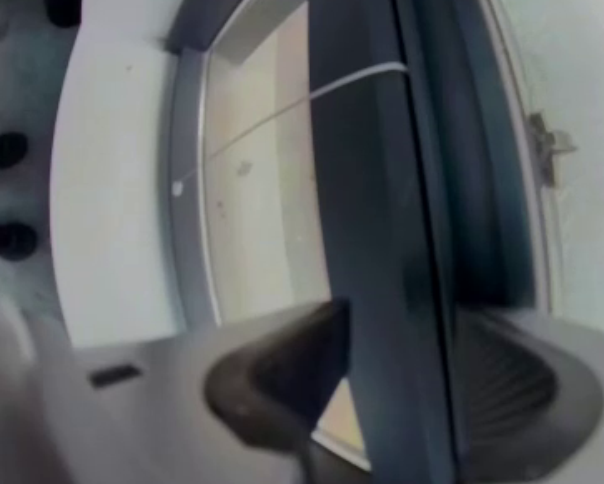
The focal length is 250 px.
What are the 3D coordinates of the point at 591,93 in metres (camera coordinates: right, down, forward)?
(0.365, -0.180, 0.140)

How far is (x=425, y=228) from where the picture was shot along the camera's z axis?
10.4 cm

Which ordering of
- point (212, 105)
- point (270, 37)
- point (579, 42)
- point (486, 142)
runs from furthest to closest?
point (212, 105), point (270, 37), point (579, 42), point (486, 142)

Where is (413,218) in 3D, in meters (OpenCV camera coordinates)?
(0.050, -0.009, 0.106)

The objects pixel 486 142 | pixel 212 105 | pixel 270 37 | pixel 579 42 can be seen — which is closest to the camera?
pixel 486 142

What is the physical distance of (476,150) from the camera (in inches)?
3.34

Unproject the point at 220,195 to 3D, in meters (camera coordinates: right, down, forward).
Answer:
(-0.239, -0.127, 0.752)

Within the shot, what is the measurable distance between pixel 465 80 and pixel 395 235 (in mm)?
82

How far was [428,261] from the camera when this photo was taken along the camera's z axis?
0.106 m

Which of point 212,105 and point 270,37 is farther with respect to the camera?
point 212,105

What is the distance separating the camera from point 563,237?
23.2 centimetres

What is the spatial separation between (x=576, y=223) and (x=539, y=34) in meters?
0.311

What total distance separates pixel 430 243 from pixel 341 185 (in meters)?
0.059

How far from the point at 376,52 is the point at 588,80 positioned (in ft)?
1.151

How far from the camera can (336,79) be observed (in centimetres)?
12.4

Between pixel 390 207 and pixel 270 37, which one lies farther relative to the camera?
pixel 270 37

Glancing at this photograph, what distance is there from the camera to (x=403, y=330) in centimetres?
11.9

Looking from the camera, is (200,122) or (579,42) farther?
(200,122)

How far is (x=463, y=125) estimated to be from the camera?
8.6 centimetres

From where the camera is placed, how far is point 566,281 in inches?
9.38

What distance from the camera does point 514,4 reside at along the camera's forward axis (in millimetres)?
188

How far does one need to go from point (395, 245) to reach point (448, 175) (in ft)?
0.137

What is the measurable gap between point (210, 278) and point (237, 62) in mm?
624
